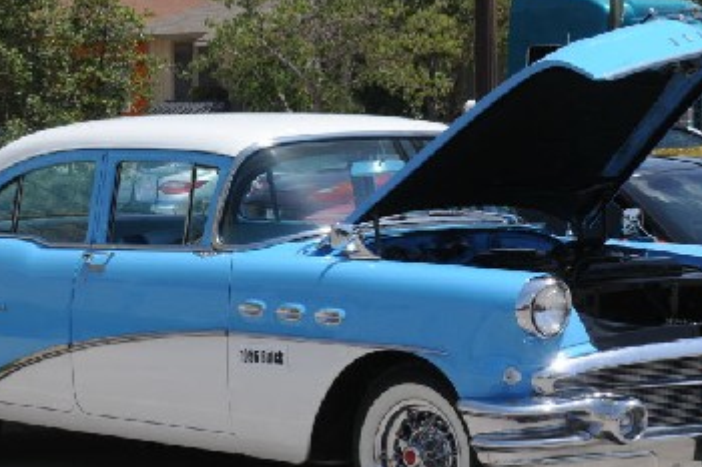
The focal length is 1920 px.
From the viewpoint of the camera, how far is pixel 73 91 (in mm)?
24078

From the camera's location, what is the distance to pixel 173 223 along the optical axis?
8686 mm

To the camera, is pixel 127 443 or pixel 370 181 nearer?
pixel 370 181

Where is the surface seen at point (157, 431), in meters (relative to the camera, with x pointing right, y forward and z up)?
(-0.87, 8.56, -0.89)

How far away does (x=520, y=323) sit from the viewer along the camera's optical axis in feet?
23.8

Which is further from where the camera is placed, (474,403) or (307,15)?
(307,15)

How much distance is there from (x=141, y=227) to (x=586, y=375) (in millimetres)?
2447

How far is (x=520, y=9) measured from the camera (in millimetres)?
25966

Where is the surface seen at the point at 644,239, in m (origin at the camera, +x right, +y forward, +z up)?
(1.43, 9.43, -0.03)

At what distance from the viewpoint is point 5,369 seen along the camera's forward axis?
9.19 meters

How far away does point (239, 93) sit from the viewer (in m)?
39.4

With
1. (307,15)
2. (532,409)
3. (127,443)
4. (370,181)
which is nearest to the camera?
(532,409)

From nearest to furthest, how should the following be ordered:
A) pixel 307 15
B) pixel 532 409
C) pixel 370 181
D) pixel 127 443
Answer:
pixel 532 409 < pixel 370 181 < pixel 127 443 < pixel 307 15

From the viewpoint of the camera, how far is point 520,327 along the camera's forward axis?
7280 millimetres

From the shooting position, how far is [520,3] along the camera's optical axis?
26.0 meters

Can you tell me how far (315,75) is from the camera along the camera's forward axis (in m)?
38.4

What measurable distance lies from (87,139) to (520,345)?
290cm

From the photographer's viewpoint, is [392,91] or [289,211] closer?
[289,211]

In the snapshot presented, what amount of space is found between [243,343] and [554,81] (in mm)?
1708

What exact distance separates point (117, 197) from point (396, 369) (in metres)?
1.95

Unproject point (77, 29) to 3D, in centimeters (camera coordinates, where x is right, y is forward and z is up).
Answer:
(-350, 2444, 262)

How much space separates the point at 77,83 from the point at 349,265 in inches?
662

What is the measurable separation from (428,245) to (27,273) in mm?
1976
